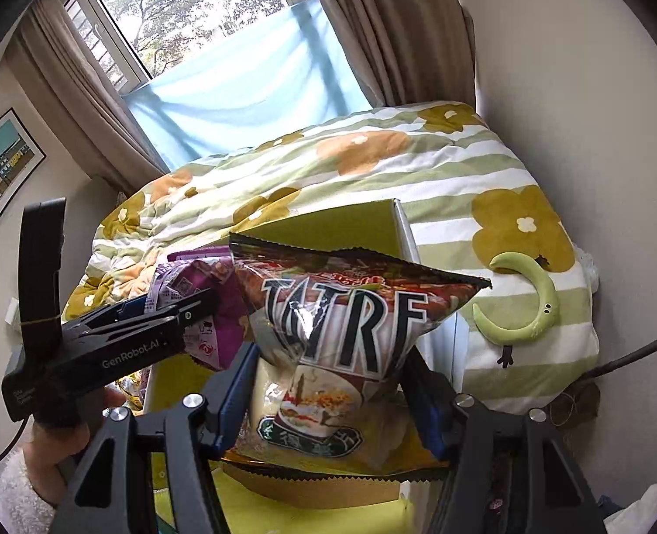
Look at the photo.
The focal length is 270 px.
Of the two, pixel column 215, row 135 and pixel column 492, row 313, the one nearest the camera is pixel column 492, row 313.
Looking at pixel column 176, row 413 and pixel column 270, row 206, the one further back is pixel column 270, row 206.
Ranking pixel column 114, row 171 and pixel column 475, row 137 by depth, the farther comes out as pixel column 114, row 171.
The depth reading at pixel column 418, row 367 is 92 mm.
